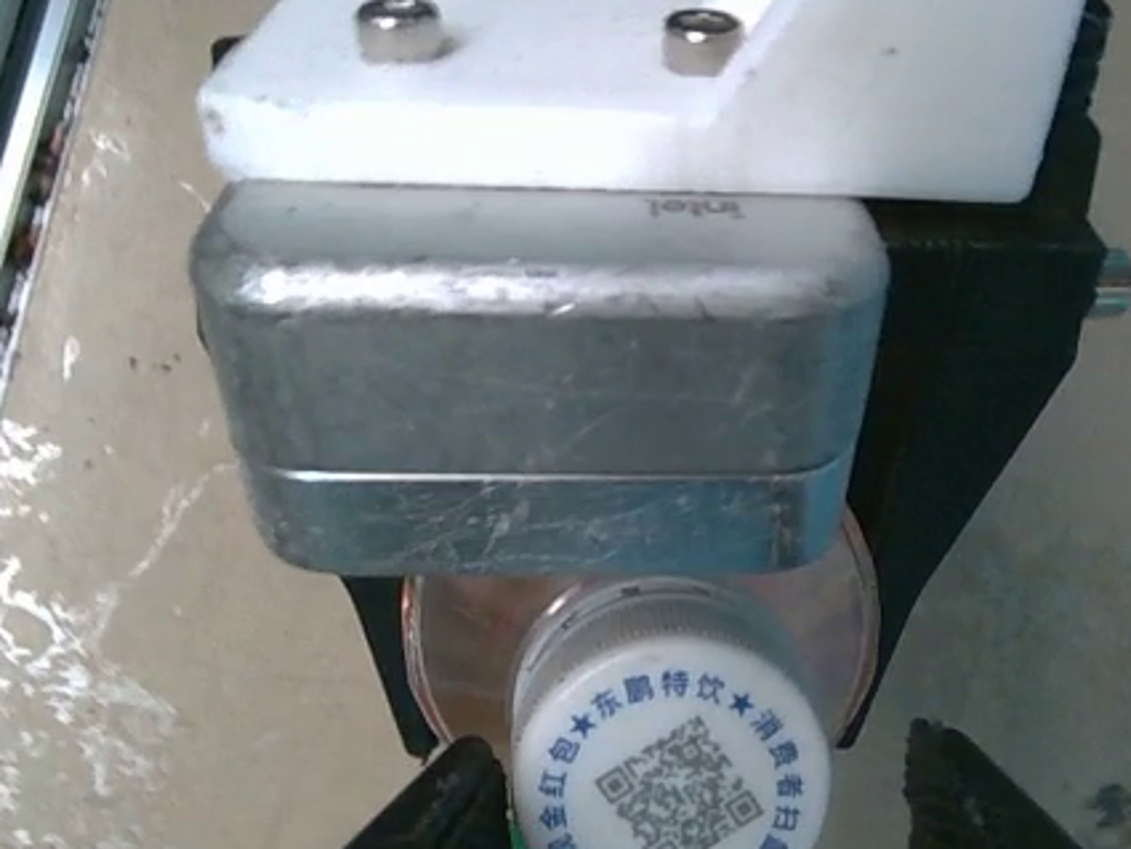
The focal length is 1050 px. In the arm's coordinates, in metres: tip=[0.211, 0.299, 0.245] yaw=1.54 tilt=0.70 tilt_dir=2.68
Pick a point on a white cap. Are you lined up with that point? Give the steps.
White cap: at (674, 770)
Going straight down, the gripper lands at: (708, 786)
Offset right in the image ≈ -0.005 m
Offset up in the image ≈ 0.002 m
Image right, in the arm's axes = (cos(yaw), sin(yaw)) = (cos(1.54), sin(1.54)) = (0.031, 1.000)
Image up, in the arm's axes = (-sin(yaw), cos(yaw)) = (-1.000, 0.031)
Move = offset right · image right + offset up · image up = -0.005 · (0.031, 1.000) + 0.002 · (-1.000, 0.031) = (-0.002, -0.005) m
New position = tip + move = (0.211, 0.299) + (-0.002, -0.005) = (0.209, 0.294) m
Length of the move = √((-0.002)² + (-0.005)²) = 0.005 m
Lined up (within 0.02 m)? 0.005 < 0.02, so yes
